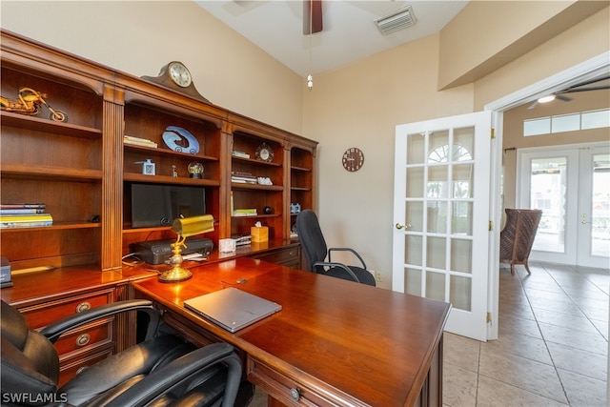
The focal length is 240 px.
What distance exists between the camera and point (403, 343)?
854mm

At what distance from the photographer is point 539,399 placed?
1.59 metres

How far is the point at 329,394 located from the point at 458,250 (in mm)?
2329

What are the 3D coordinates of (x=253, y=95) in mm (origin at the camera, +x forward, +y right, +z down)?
(2988, -634, -1315)

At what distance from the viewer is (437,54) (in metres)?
2.71

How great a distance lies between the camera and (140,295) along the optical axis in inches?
57.5

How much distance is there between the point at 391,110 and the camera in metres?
3.02

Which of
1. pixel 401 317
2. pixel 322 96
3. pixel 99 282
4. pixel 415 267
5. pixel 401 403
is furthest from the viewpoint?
pixel 322 96

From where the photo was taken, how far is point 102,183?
1.53m

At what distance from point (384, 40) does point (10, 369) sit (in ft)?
11.9

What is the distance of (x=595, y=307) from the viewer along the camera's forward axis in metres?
2.87

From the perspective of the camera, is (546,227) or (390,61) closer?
(390,61)

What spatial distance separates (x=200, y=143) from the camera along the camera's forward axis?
92.8 inches

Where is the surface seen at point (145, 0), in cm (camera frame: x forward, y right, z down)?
(201, -131, -166)

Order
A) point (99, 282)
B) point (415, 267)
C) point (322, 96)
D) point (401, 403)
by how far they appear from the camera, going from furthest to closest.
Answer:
point (322, 96) → point (415, 267) → point (99, 282) → point (401, 403)

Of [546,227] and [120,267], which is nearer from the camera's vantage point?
[120,267]

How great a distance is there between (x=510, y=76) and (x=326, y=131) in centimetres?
204

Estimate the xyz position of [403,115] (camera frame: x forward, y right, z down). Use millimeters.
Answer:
(2943, 1186, -1054)

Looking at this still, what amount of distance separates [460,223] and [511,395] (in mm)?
1355

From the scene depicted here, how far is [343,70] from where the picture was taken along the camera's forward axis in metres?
3.36

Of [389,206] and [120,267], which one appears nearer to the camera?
[120,267]

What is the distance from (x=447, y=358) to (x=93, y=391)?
2325mm

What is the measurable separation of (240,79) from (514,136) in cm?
567
